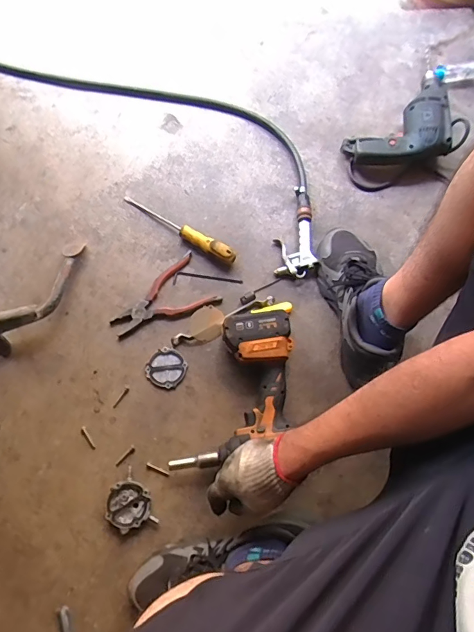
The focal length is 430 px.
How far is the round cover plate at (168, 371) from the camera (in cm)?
71.9
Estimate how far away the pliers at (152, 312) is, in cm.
74.8
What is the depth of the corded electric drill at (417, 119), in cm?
83.8
